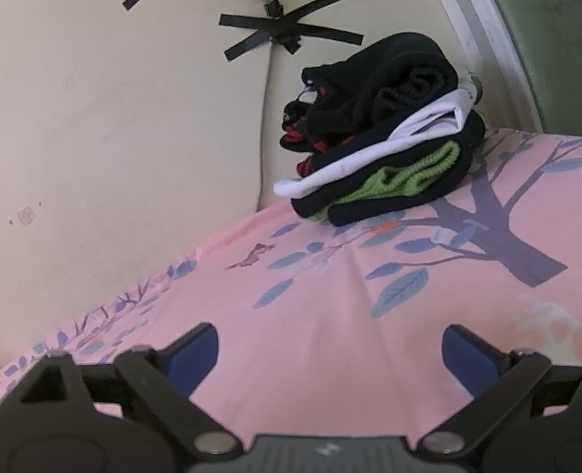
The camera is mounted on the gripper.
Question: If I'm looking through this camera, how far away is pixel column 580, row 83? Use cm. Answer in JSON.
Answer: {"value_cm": 34}

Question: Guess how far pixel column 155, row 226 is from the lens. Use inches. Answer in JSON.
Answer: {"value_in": 23}

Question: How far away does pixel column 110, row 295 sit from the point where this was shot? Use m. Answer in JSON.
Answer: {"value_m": 0.61}

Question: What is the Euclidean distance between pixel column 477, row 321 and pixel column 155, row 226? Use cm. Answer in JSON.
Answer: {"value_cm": 51}

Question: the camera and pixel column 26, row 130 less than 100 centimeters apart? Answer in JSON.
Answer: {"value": true}

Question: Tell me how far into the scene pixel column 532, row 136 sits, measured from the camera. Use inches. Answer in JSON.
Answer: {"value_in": 14}

